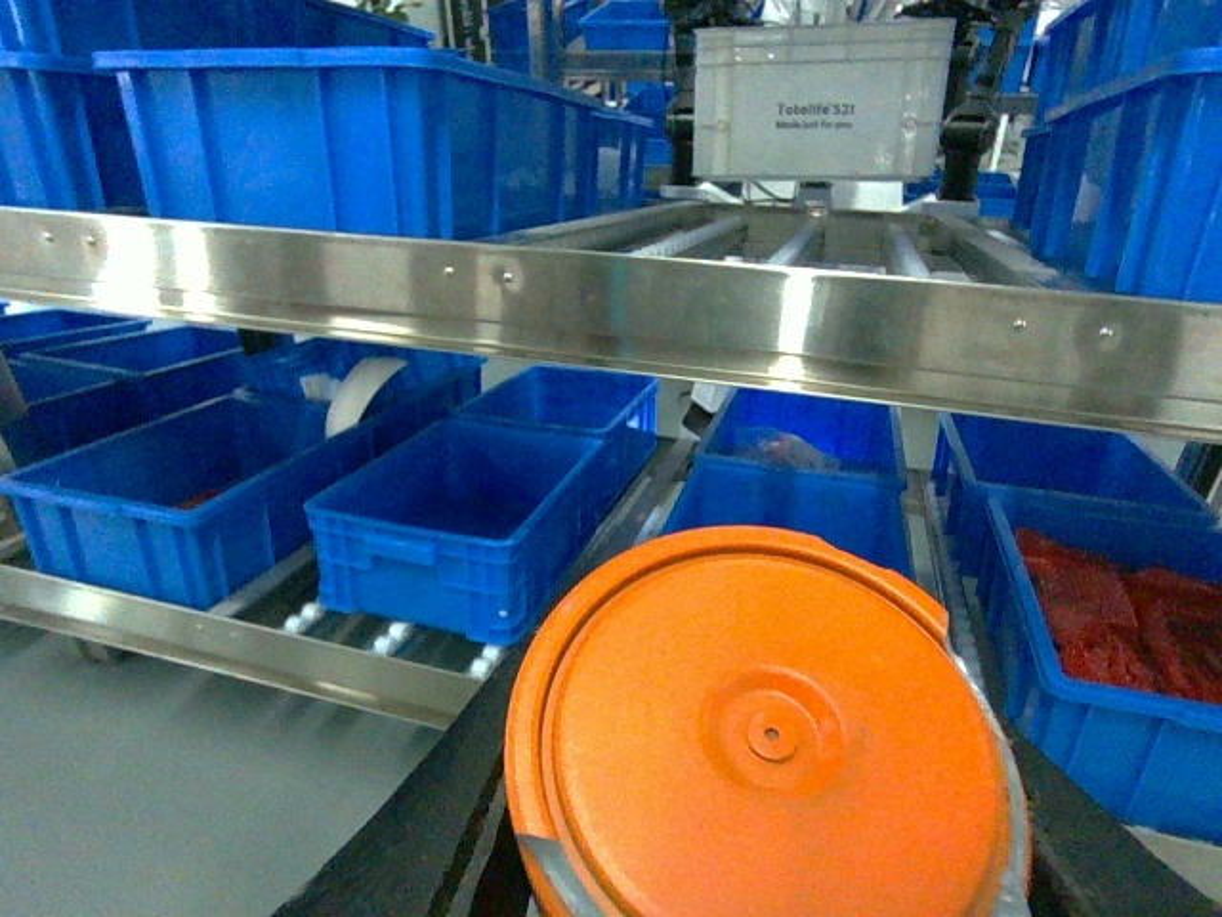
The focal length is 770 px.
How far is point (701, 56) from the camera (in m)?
1.20
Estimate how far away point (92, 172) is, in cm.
85.1
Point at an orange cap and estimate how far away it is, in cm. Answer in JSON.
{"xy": [753, 734], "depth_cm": 6.7}
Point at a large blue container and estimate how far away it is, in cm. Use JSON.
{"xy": [388, 142], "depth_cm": 67.8}
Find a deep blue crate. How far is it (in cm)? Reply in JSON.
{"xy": [854, 514], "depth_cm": 126.6}
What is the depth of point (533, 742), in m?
0.07
